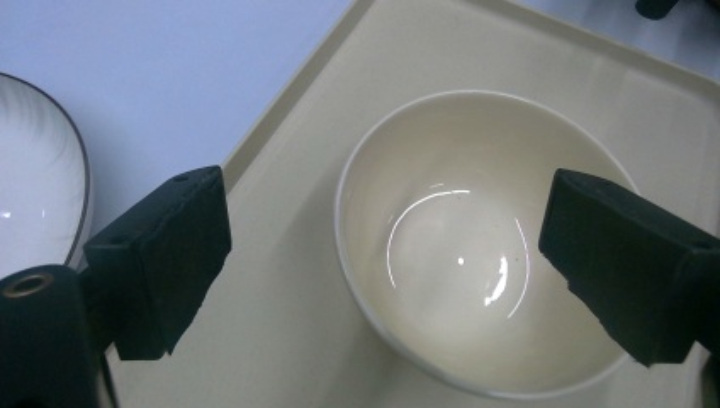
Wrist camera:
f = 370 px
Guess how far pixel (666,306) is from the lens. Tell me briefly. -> The picture puts pixel (666,306) at a depth of 0.063 m.
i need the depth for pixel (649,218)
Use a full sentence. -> The estimated depth of pixel (649,218) from the camera is 0.068 m.
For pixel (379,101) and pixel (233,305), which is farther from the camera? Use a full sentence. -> Looking at pixel (379,101) and pixel (233,305), the one further back is pixel (379,101).
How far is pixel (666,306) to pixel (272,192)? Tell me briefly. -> Going straight from pixel (666,306) to pixel (272,192) covers 0.180 m.
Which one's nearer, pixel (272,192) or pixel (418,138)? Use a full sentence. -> Of pixel (418,138) and pixel (272,192), the one nearer the lens is pixel (418,138).
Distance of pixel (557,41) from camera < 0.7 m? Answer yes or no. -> Yes.
